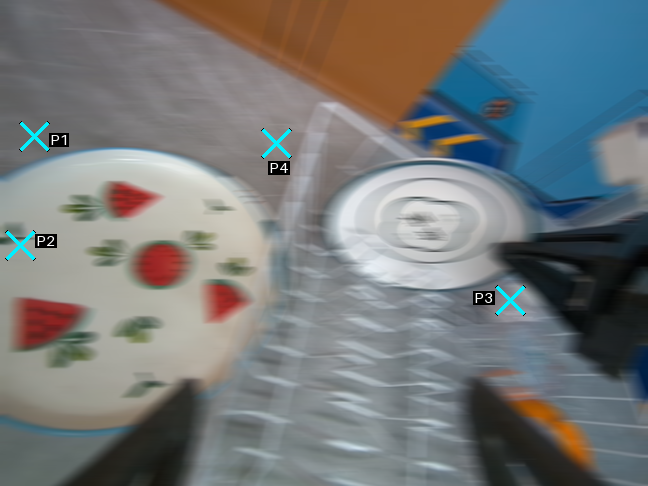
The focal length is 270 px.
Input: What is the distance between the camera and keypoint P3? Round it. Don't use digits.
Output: thirty-four centimetres
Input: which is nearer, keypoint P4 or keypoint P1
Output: keypoint P1
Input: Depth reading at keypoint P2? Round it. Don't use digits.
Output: nineteen centimetres
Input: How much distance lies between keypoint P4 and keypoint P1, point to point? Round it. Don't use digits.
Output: twenty-three centimetres
